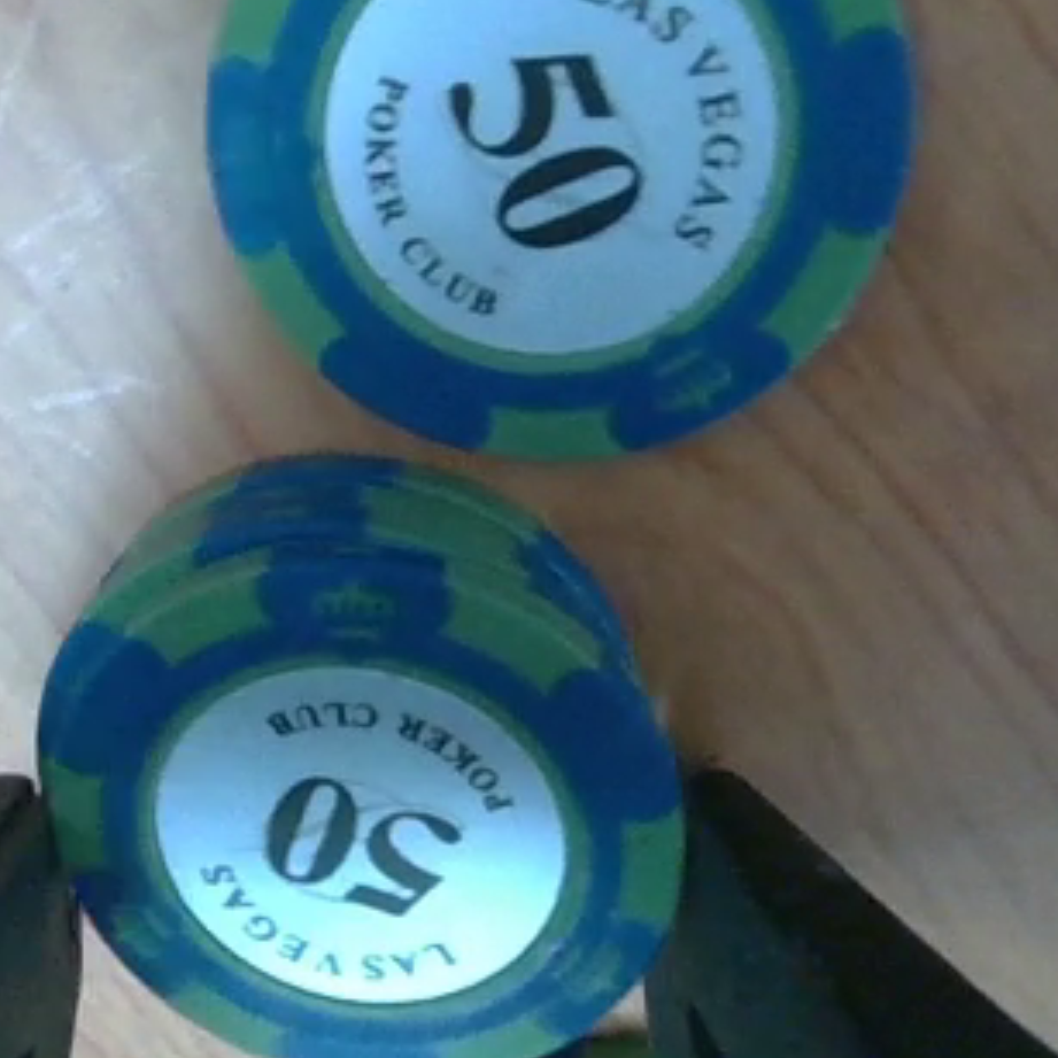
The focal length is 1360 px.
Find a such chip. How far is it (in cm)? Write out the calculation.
Position in the image: (563, 87)
Edge pixels: (211, 112), (911, 112)
Apparent size = 911 - 211 = 700 px
Real size ≈ 3.9 cm
Depth = focal length × real size / apparent size = 1360 × 3.9 / 700 = 7.6 cm
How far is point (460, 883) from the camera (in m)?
0.083
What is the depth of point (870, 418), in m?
0.083
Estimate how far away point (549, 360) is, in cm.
8.1
